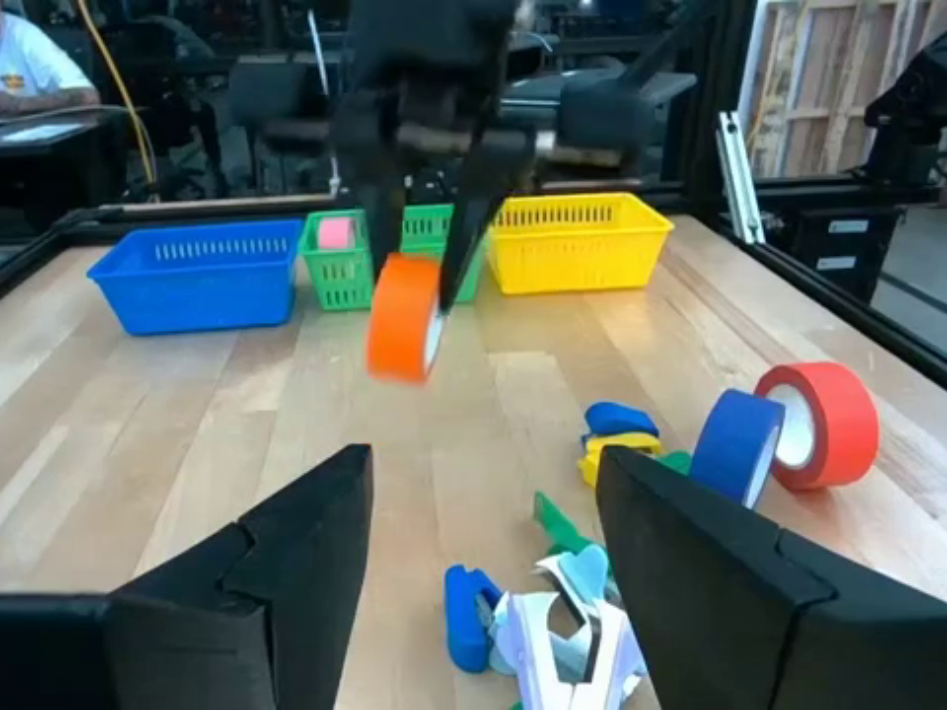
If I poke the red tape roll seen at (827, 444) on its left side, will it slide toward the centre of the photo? No
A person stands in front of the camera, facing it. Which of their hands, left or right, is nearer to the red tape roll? Left
